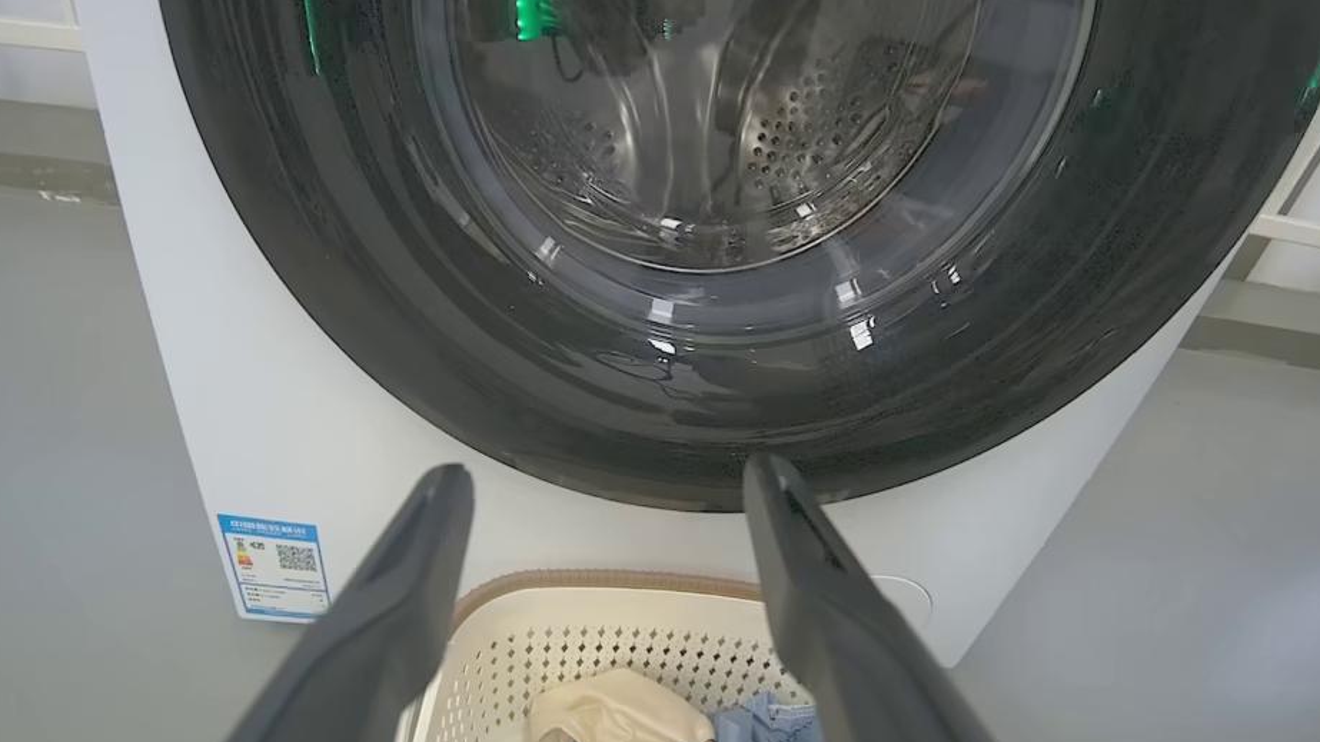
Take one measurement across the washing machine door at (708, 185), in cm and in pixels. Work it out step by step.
Real size ≈ 42.9 cm
Edges: (223, 185), (1273, 185)
Size in pixels = 1273 - 223 = 1050 px
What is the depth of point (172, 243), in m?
0.340
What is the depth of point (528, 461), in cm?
37.9
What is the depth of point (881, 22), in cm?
31.6
